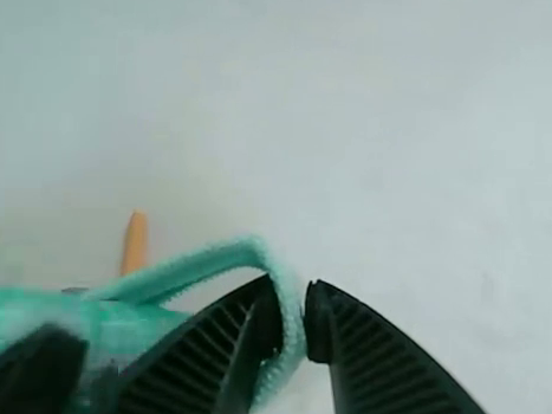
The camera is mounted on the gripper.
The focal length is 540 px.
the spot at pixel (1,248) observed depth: 35 cm
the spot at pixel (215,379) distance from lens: 10 cm
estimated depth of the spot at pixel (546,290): 28 cm
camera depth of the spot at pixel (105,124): 36 cm
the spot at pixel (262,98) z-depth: 34 cm
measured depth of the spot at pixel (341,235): 31 cm
